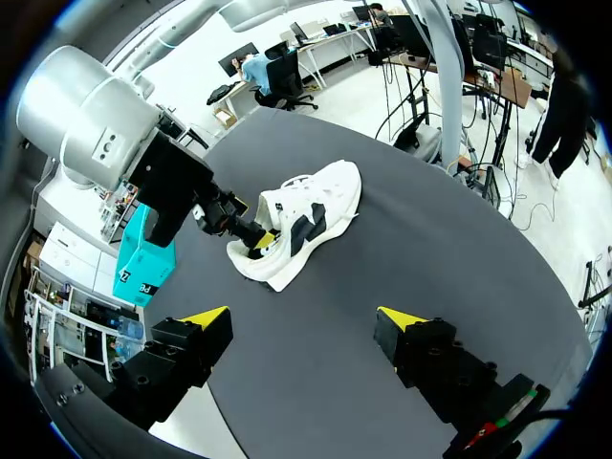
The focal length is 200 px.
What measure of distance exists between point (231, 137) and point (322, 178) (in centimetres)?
77.6

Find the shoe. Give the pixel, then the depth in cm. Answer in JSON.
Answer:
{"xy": [306, 215], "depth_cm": 32.8}

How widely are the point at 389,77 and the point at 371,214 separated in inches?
114.46

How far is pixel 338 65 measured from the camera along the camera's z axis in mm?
2906

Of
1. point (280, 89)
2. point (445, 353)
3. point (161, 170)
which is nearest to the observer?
point (445, 353)

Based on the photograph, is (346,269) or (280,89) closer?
(346,269)

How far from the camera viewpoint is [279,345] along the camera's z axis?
31.2 cm

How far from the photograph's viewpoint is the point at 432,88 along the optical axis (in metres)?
1.668

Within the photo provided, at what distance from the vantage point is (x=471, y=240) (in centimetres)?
24.5

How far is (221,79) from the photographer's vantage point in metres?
2.221

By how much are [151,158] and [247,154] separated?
61.0cm

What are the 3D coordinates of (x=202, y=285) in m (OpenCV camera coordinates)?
(-0.268, 0.134, 0.473)

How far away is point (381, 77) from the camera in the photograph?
6.863 ft

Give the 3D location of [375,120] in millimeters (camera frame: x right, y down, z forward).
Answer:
(692, -1102, 1653)

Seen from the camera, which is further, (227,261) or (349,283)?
(227,261)

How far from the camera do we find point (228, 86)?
7.134 feet

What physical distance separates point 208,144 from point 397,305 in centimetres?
348.9

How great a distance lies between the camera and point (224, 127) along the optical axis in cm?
254.5
